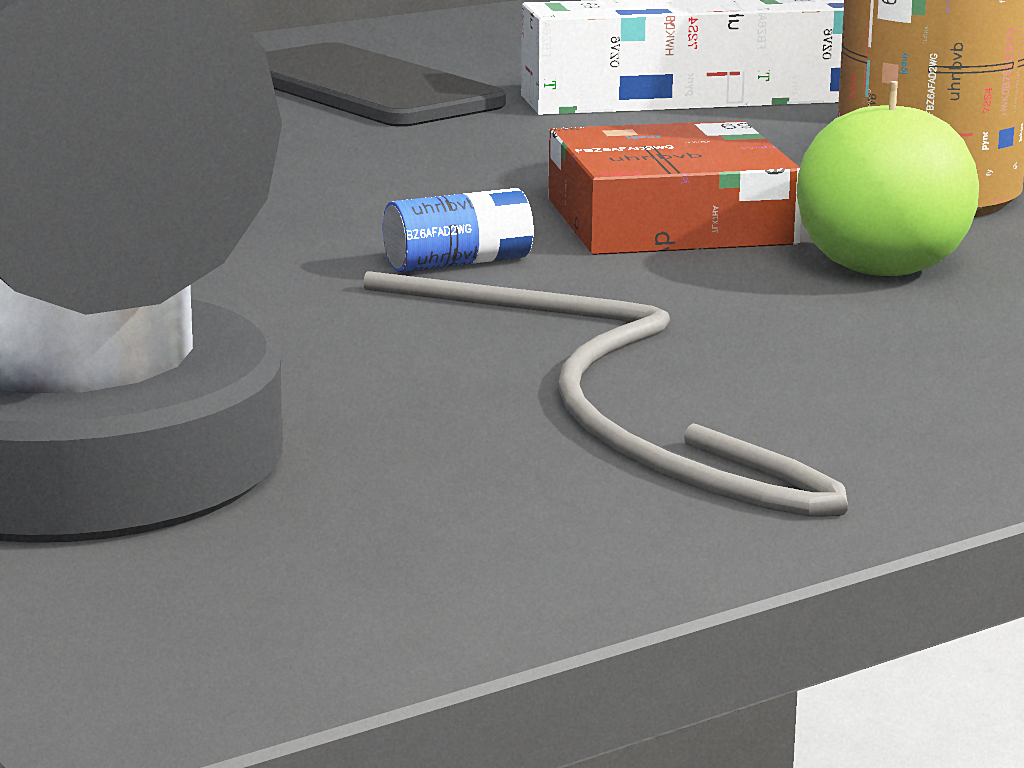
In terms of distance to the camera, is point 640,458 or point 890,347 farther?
point 890,347

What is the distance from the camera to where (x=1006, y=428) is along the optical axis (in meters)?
0.746

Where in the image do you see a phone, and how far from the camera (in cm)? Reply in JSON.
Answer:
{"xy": [378, 85], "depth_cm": 113.7}

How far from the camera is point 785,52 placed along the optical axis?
113.1 centimetres

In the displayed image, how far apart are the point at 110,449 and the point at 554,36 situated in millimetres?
506

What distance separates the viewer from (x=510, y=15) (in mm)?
1335

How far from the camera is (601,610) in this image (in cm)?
62.1

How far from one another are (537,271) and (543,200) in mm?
96

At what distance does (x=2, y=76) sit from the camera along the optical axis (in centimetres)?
61.3

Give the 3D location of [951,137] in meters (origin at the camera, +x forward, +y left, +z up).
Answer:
(0.870, -0.157, 0.088)

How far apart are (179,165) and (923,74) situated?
38.8 centimetres

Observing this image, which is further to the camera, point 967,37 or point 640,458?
point 967,37

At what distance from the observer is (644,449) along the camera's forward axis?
2.331 ft

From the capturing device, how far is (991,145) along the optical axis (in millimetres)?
950

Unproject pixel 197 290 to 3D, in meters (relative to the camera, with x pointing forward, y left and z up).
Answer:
(0.868, 0.112, 0.033)

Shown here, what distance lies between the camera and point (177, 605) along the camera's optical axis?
2.040 feet

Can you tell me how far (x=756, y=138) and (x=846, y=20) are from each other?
0.059 metres

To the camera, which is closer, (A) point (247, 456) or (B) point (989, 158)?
(A) point (247, 456)
